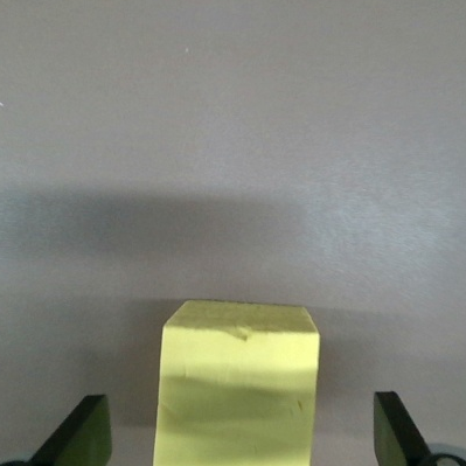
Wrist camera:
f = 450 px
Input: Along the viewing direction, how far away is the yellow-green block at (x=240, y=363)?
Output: About 15.8 cm
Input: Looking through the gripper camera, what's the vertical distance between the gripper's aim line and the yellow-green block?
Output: Up by 1.5 cm
